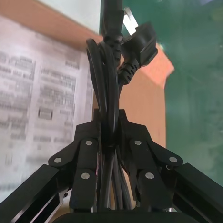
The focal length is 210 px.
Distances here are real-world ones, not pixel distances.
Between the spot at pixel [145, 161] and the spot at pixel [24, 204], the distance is 5.4cm.
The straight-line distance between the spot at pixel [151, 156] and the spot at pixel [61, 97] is 18.3cm.
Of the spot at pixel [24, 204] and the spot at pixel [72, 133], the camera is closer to the spot at pixel [24, 204].
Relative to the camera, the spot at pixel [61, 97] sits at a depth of 25.8cm.
